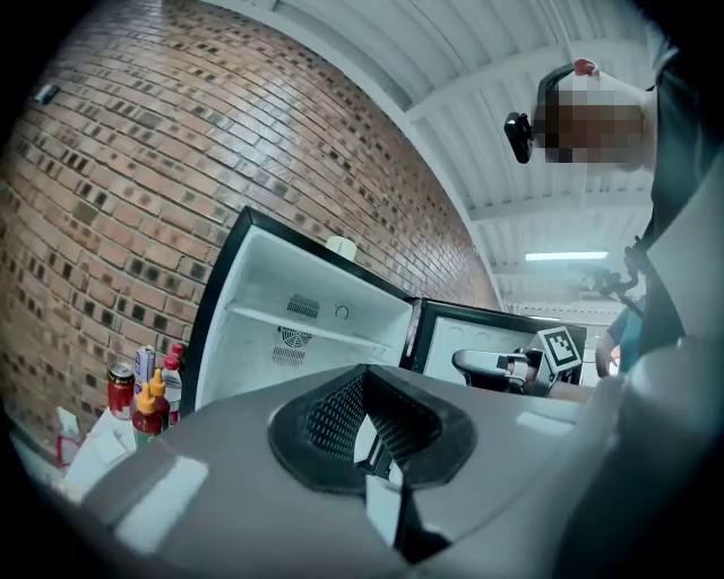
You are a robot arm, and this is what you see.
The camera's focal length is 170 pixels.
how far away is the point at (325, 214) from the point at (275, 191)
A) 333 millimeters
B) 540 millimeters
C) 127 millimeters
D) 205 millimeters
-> D) 205 millimeters
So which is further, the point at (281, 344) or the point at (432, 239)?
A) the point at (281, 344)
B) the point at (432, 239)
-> B) the point at (432, 239)
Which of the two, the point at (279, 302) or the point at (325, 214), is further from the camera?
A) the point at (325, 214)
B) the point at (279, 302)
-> A) the point at (325, 214)
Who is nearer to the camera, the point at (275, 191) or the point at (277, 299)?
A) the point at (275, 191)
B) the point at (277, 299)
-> B) the point at (277, 299)
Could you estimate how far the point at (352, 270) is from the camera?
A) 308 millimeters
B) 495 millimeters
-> A) 308 millimeters
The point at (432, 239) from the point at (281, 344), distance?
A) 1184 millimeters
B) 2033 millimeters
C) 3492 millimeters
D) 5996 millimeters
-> A) 1184 millimeters
